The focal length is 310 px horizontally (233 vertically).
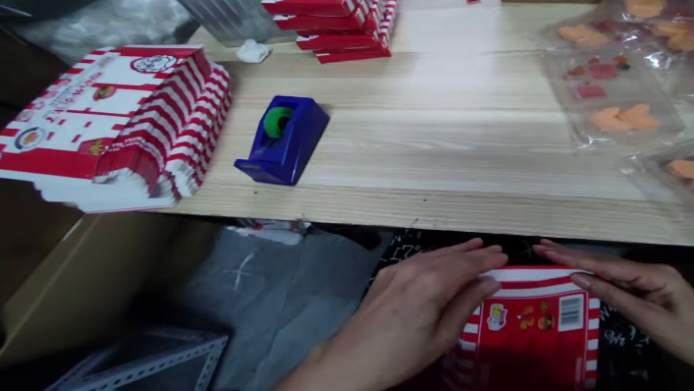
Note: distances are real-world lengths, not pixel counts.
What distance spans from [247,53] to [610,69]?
24.31 inches

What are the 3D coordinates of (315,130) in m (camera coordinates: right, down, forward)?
(-0.046, -0.123, 0.455)

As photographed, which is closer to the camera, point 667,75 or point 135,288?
point 667,75

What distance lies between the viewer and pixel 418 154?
0.418 m

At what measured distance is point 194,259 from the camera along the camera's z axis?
4.216 feet

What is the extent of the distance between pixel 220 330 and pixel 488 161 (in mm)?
1141

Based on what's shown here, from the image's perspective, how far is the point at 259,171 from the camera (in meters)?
0.413

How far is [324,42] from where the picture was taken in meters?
0.461

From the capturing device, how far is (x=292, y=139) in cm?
42.6

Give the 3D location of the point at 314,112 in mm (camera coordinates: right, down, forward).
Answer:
(-47, -155, 441)

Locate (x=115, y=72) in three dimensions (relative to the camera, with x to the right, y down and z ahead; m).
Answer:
(-0.299, -0.219, 0.456)

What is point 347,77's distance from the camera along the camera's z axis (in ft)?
1.671

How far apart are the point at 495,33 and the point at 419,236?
488 millimetres

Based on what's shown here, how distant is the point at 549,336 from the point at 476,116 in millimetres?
340

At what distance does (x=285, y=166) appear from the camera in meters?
0.430

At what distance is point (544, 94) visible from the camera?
38.8cm

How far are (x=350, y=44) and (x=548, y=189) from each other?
0.410 meters

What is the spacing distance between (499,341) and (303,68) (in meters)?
0.580

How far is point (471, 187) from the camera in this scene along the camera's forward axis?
377 millimetres

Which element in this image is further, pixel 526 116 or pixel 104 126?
pixel 104 126
